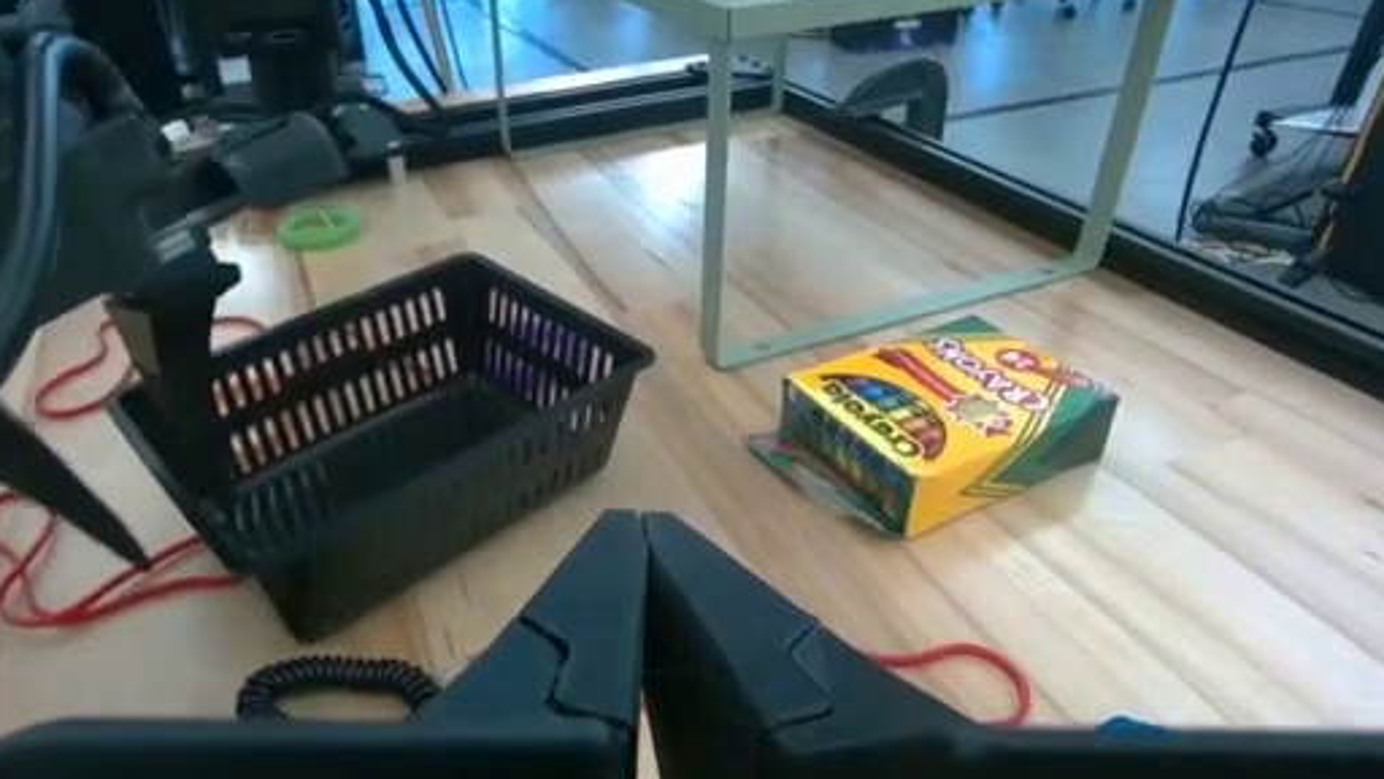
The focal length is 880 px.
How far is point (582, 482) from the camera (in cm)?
33.1
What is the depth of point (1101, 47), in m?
3.891
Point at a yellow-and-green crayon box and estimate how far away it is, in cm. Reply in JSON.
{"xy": [950, 415], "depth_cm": 31.3}
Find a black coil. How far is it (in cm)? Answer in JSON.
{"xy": [301, 674], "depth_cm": 25.7}
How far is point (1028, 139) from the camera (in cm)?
300.3
